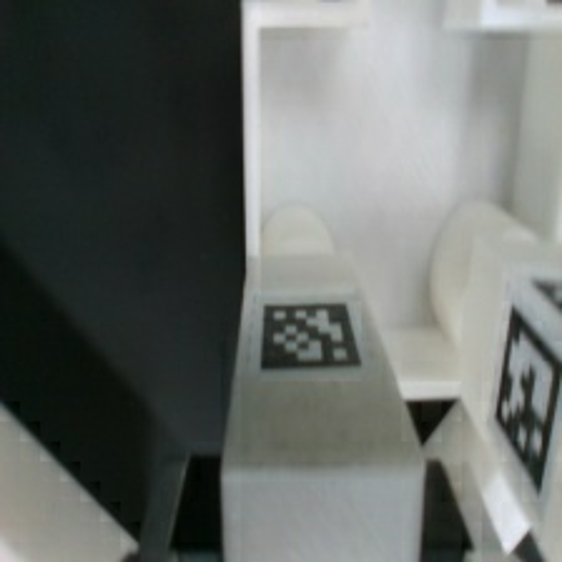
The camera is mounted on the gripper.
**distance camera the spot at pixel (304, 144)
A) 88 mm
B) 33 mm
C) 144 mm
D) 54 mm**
C

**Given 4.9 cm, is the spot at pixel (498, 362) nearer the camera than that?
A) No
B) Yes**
A

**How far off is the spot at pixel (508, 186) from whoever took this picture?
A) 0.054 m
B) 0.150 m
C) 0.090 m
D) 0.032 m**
B

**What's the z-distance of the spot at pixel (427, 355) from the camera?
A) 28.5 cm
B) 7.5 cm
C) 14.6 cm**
C

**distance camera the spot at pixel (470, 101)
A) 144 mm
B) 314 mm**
A

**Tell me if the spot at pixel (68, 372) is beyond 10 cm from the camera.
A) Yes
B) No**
A

